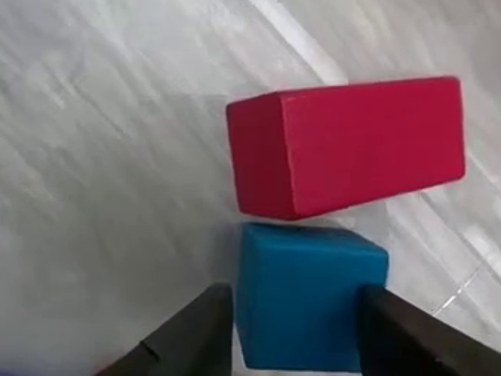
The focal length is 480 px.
**Question:** If you spun the picture half a turn, which of the blue block at <307, 265> or the red block at <337, 147> would sit higher in the frame?
**Answer:** The blue block.

**Question:** Using top-left origin pixel coordinates, which of the red block at <337, 147> or the blue block at <307, 265> has the minimum vertical coordinate?
**Answer:** The red block.

